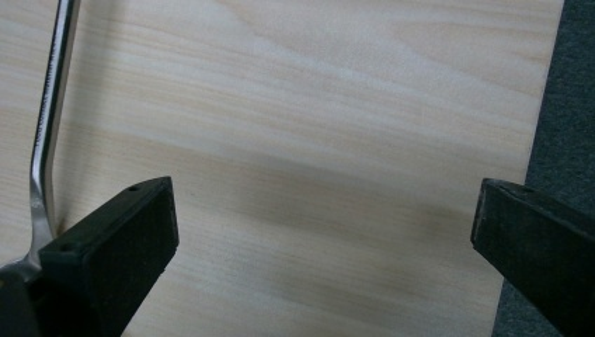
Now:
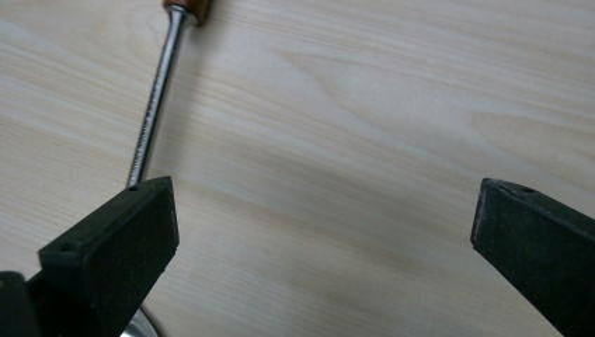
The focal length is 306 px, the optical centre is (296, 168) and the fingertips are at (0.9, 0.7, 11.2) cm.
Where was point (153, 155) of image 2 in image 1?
[61, 115]
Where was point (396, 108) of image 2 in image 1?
[316, 29]
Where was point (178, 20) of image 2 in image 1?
out of view
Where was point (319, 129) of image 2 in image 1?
[238, 61]
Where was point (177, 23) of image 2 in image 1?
out of view
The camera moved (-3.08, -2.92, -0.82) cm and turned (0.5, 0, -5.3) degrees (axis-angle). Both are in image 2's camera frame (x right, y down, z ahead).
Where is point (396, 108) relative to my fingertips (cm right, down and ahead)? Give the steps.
Same point in image 1: (316, 29)
Lens distortion: small
Without the rotation = (316, 29) rotated by (-0.5, 0, 5.3) degrees = (329, 35)
Disparity in y = 35 - 108 = -73 px
Pixels from centre = 35 - 168 = -133 px
Depth = (focal length * move down - pixels from centre * move ahead) / disparity = (306 * (-2.92) - (-133) * (-0.82)) / (-73) = (-893.52 - 109.06) / (-73) = -1002.58 / (-73) = 13.7 cm
Right of the camera = (x - centre x) * depth / focal length = (396 - 296) * 13.7 / 306 = 4.5 cm
Down from the camera = (y - centre y) * depth / focal length = (108 - 168) * 13.7 / 306 = -2.7 cm
From the fingertips = (right, down, depth) - fingertips = (4.5, -2.7, 13.7) - (0.9, 0.7, 11.2) = (3.6, -3.4, 2.5) cm
Between the fingers? no
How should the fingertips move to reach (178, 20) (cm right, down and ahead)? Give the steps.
Same point in image 1: out of view, so can't triangulate
Estimated depth ≈ 13.5 cm
Right of the camera = (x - centre x) * depth / focal length = (178 - 296) * 13.5 / 306 = -5.2 cm
Down from the camera = (y - centre y) * depth / focal length = (20 - 168) * 13.5 / 306 = -6.5 cm
From the fingertips = (right, down, depth) - fingertips = (-5.2, -6.5, 13.5) - (0.9, 0.7, 11.2) = (-6.1, -7.2, 2.3) cm
Between the fingers? no
